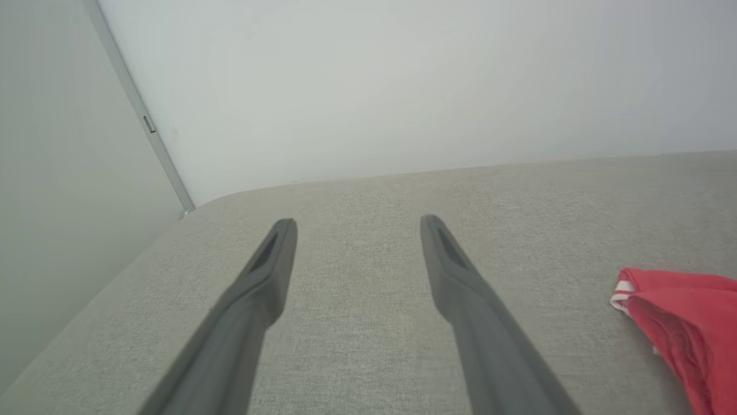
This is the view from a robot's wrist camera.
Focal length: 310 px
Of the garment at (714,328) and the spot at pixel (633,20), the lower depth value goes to the garment at (714,328).
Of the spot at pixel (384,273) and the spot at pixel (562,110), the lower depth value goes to the spot at pixel (384,273).
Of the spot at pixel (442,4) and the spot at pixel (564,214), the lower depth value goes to the spot at pixel (564,214).
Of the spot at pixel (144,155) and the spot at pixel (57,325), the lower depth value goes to the spot at pixel (57,325).
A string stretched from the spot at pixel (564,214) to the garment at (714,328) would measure 16.5 centimetres.
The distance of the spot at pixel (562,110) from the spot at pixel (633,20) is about 16.8 centimetres.
